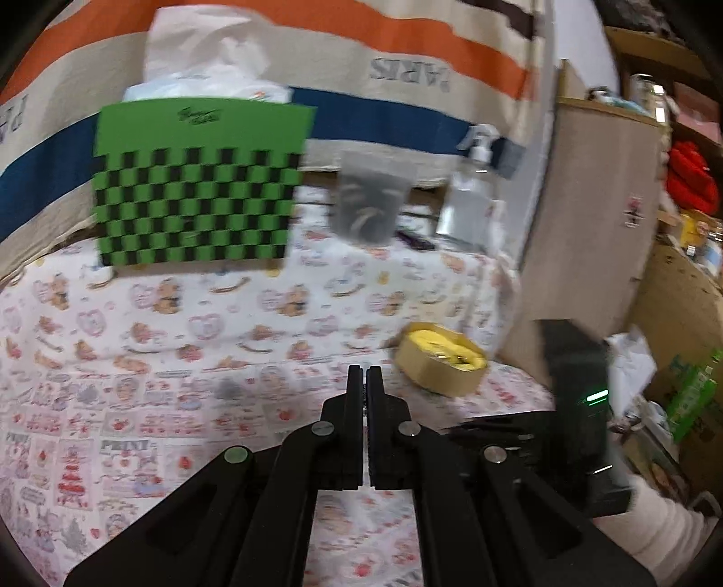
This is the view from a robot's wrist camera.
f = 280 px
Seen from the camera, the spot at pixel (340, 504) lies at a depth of 18 cm.
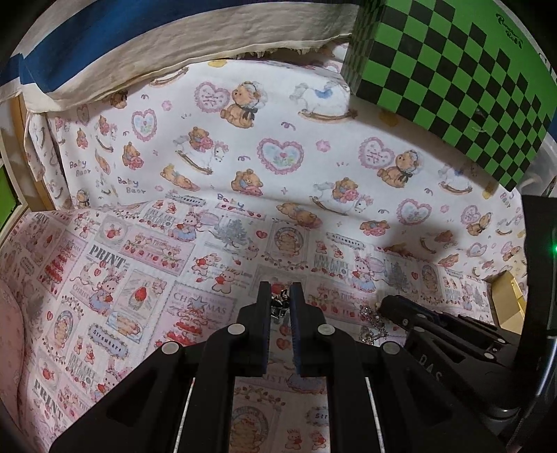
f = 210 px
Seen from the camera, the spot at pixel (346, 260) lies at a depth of 19 cm.
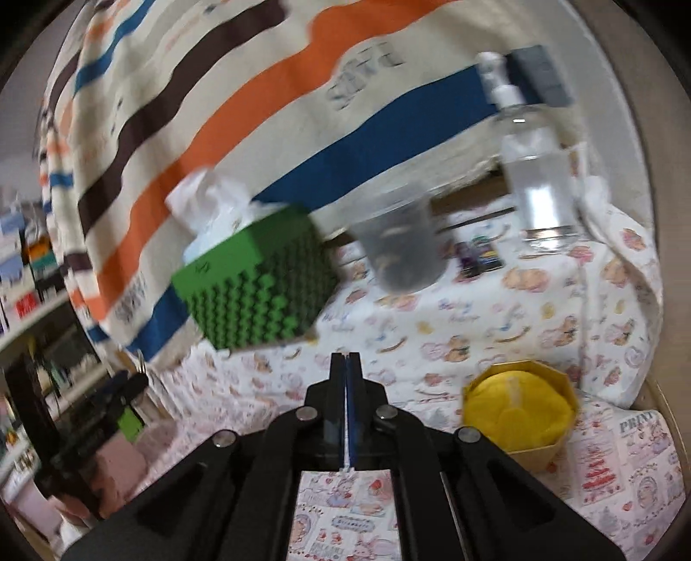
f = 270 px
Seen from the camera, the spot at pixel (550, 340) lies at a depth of 21 cm.
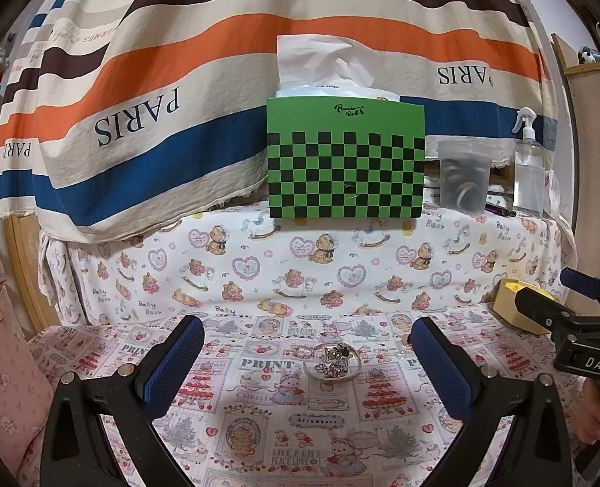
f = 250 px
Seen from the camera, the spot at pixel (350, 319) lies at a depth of 31 cm.
